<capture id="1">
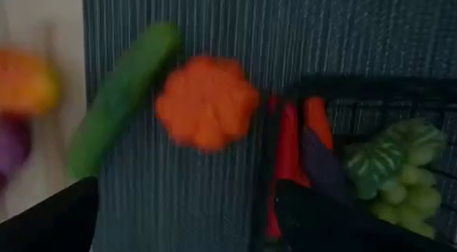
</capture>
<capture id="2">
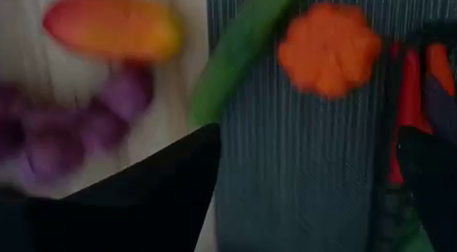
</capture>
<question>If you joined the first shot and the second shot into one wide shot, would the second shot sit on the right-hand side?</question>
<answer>no</answer>
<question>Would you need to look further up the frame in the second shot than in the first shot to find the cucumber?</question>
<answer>yes</answer>
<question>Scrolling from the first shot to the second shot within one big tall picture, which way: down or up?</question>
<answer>down</answer>
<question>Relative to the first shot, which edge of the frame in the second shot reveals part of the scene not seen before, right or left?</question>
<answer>left</answer>
